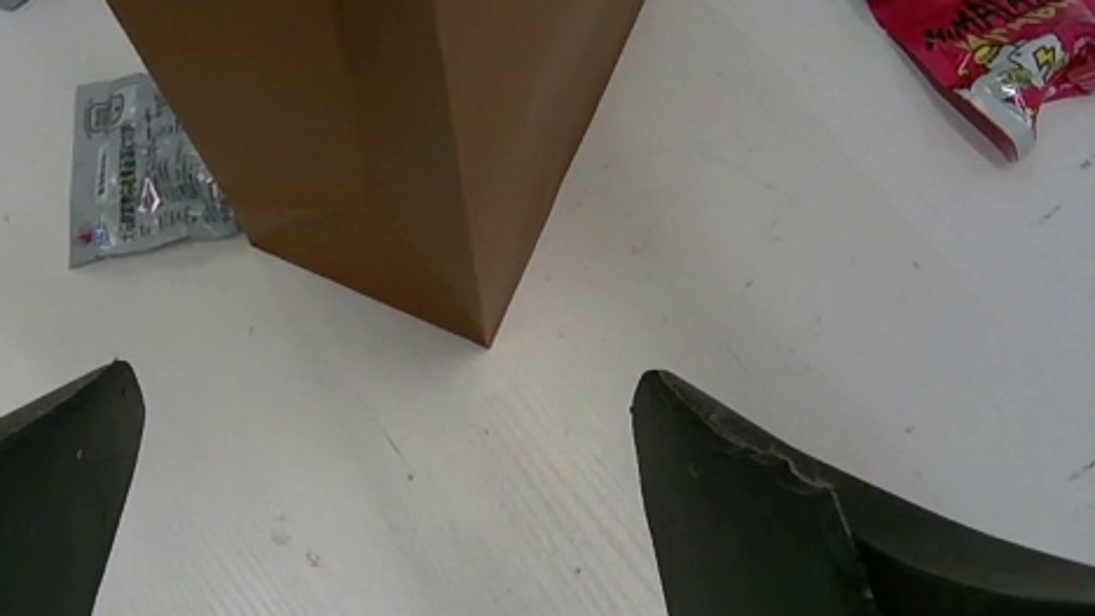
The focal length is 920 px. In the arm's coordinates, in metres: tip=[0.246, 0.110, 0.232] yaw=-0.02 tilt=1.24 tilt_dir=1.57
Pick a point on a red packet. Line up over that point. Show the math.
Red packet: pixel (1009, 36)
Going straight down, the gripper lands at: (429, 530)
Gap right in the image ≈ 0.247 m
Gap up in the image ≈ 0.203 m
Image right, in the arm's axes = (cos(yaw), sin(yaw)) = (cos(-0.02), sin(-0.02)) = (1.000, -0.020)
Image up, in the arm's axes = (-sin(yaw), cos(yaw)) = (0.020, 1.000)
Move = gap right * image right + gap up * image up = 0.247 * (1.000, -0.020) + 0.203 * (0.020, 1.000) = (0.251, 0.198) m
Goal = tip + move = (0.246, 0.110) + (0.251, 0.198) = (0.497, 0.308) m
Distance to move = sqrt(0.251^2 + 0.198^2) = 0.320 m
Lined up to begin with (within 0.02 m)? 0.320 >= 0.02, so no
